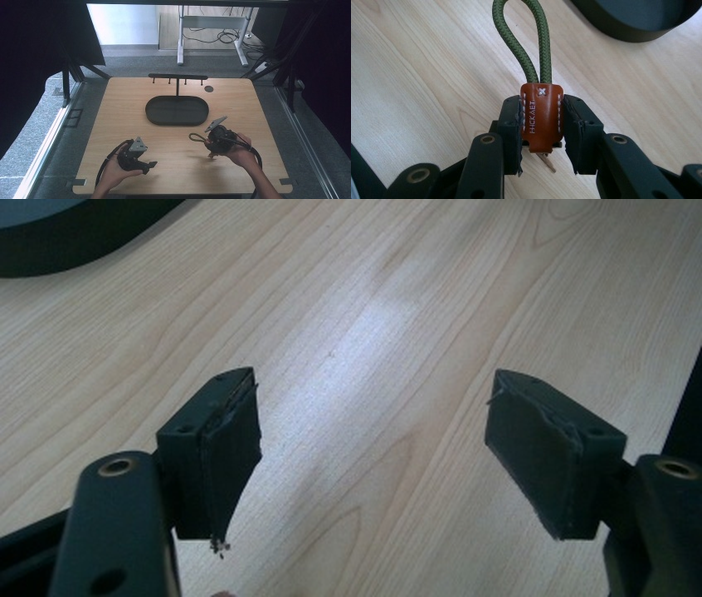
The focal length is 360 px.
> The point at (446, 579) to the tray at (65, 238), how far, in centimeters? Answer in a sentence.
The segment joining the point at (446, 579) and the tray at (65, 238) has a length of 23.8 cm.
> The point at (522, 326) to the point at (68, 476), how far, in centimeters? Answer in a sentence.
The segment joining the point at (522, 326) and the point at (68, 476) has a length of 22.4 cm.
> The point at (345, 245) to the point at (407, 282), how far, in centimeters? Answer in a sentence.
The segment joining the point at (345, 245) and the point at (407, 282) has a length of 4.3 cm.
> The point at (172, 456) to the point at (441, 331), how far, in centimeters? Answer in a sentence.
The segment joining the point at (172, 456) and the point at (441, 331) has a length of 14.7 cm.
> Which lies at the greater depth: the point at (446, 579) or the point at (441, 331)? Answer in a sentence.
For the point at (446, 579) versus the point at (441, 331), the deeper object is the point at (441, 331).
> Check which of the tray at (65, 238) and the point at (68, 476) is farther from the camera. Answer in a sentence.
Comparing how far the tray at (65, 238) and the point at (68, 476) are from the camera, the farther is the tray at (65, 238).
